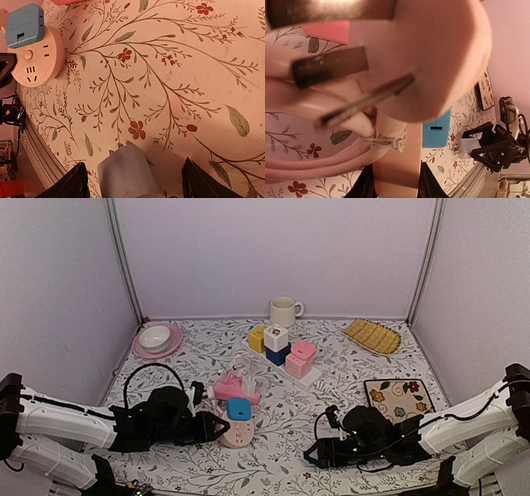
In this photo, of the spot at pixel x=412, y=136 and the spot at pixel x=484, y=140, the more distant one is the spot at pixel x=484, y=140.
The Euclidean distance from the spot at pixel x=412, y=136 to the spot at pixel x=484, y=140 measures 31.5 centimeters.
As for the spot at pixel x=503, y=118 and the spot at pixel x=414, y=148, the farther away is the spot at pixel x=503, y=118.
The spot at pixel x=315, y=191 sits 10.4 centimeters from the camera.
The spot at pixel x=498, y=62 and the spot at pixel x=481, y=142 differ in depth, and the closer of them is the spot at pixel x=481, y=142.
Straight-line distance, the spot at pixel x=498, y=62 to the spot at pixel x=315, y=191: 81.7 centimeters.
